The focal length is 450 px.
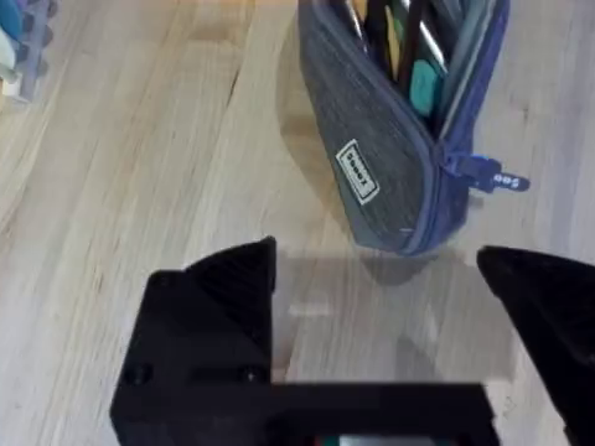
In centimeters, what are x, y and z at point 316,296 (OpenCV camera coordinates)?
(1.3, 5.1, 31.0)

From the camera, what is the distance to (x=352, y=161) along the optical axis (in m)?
0.286

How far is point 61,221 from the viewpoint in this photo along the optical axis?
333mm

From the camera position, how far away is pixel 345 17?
313mm

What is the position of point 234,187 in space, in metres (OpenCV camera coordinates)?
(-0.046, -0.026, 0.330)

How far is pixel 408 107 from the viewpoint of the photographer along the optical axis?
238 mm

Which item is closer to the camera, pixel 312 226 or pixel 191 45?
pixel 312 226

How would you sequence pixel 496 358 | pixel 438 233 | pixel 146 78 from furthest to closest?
pixel 146 78, pixel 496 358, pixel 438 233

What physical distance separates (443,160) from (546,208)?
0.420 feet

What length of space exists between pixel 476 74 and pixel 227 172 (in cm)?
17.6

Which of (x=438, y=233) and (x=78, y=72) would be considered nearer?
(x=438, y=233)

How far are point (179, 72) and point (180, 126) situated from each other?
0.150ft

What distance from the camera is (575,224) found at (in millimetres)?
310

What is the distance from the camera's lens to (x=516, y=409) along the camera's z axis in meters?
0.289

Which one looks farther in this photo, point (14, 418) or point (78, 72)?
point (78, 72)

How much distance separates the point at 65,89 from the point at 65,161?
0.061 meters

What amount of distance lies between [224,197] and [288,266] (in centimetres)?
6.9

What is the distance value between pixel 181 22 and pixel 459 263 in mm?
281

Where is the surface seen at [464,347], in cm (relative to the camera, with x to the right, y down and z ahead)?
(10.8, 8.1, 29.9)

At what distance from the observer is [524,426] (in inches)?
11.29

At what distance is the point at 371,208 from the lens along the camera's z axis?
0.284 meters

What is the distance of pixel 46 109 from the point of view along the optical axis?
0.353m

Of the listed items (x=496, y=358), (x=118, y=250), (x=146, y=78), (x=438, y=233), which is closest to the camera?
(x=438, y=233)
